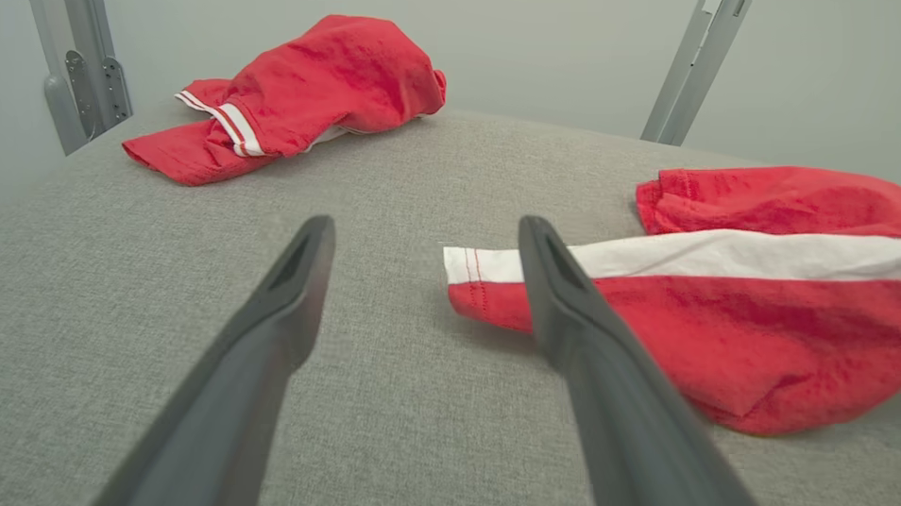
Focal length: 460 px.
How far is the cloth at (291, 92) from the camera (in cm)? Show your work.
Actual span ≈ 24.0 cm
Endpoints: (123, 144), (424, 53)
Span in the image = √((424 - 123)² + (144 - 53)²) = 314 px
Depth = focal length × actual span / span in the image = 460 × 24.0 / 314 = 35.2 cm
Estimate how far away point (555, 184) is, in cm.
36.0
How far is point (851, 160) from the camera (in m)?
0.763
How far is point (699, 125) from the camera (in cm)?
77.6
